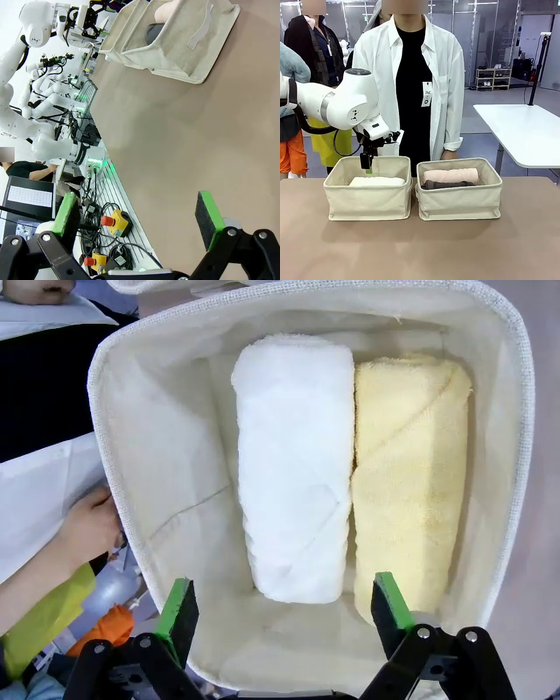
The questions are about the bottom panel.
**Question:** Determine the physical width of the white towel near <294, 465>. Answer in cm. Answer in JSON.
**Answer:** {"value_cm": 7.9}

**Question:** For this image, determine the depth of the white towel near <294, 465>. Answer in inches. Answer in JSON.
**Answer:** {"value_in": 8.1}

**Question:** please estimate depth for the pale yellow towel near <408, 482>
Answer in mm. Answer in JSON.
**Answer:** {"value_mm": 192}

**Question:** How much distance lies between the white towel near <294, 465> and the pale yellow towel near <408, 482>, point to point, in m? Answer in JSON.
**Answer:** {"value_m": 0.075}

